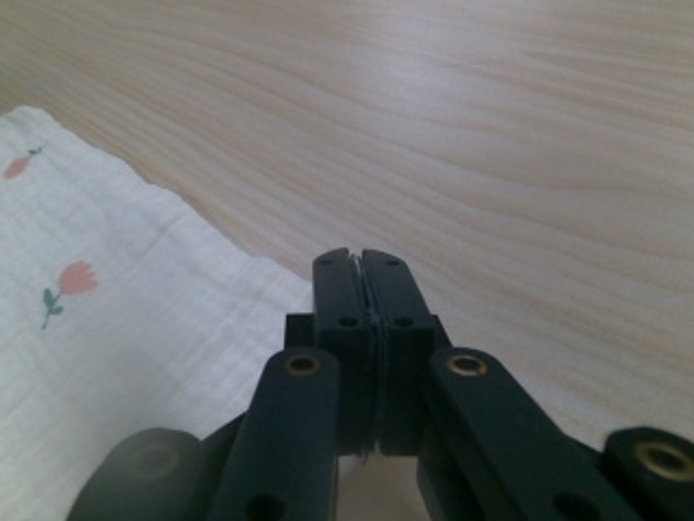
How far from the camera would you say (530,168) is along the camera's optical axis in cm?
16.9

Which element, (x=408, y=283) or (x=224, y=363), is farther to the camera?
(x=224, y=363)

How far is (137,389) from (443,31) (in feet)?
0.664

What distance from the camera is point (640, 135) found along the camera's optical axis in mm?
169

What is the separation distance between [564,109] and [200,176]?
0.147 meters

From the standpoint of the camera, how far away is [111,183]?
206 millimetres

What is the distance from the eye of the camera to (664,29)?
0.197 metres

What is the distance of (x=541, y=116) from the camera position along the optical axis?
18.3 cm

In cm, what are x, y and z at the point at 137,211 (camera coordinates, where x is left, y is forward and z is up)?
(8.8, 19.3, 2.1)

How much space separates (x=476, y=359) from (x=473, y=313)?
2.81 inches

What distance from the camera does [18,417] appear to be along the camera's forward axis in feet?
0.483

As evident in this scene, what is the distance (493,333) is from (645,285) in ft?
0.146

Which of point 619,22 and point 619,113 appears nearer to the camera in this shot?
point 619,113

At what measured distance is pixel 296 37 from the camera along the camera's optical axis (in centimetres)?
24.5

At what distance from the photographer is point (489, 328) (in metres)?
0.139

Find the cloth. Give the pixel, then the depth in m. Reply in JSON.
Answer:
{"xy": [18, 294], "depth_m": 0.179}

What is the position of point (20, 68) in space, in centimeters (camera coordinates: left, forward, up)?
(21.4, 29.1, 12.6)
